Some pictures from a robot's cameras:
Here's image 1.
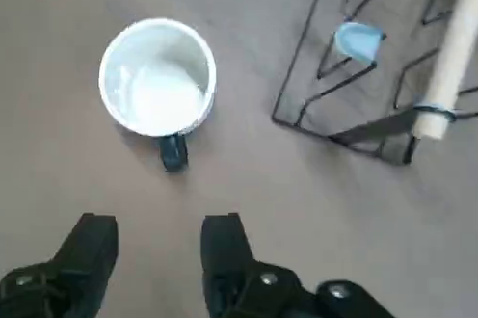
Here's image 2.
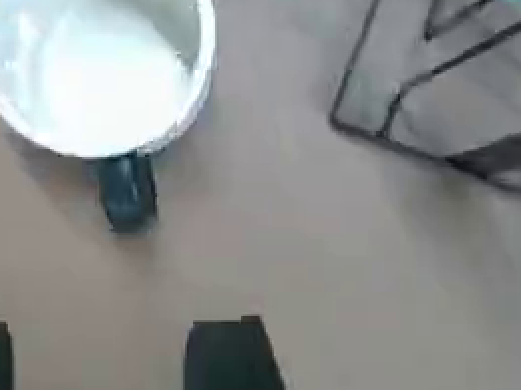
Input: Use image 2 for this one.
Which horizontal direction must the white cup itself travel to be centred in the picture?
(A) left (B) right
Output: B
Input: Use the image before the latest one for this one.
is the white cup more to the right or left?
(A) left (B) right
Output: A
